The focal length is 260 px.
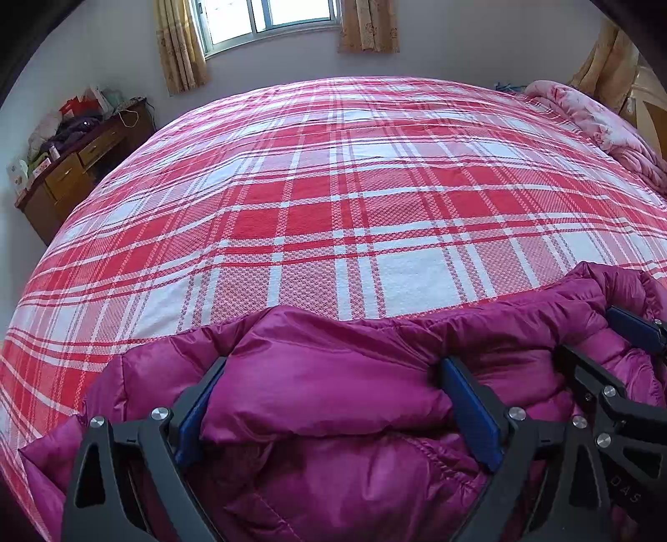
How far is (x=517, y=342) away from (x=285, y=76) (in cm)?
191.2

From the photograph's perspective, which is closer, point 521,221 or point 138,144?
point 521,221

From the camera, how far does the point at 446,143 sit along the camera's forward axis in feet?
0.82

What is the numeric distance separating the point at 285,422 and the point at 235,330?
5.1 cm

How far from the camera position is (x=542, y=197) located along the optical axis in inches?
6.98

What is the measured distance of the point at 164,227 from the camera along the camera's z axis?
0.20 metres

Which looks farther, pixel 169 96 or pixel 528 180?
pixel 169 96

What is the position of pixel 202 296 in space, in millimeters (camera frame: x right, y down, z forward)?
(-82, 6, 144)

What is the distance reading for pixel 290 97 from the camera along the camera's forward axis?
0.50 meters

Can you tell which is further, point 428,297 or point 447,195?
point 447,195

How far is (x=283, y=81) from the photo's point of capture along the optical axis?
4.288ft

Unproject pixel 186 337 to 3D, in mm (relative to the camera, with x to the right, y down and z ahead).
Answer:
(-70, 24, 105)

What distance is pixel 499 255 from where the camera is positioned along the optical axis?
0.14 metres

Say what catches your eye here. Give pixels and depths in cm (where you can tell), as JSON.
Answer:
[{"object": "pink quilt", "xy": [591, 121]}, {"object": "bed", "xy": [333, 216], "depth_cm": 17.7}]

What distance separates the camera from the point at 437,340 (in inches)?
4.03

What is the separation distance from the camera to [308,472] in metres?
0.07

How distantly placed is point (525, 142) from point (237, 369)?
454mm

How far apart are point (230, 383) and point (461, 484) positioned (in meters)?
0.09
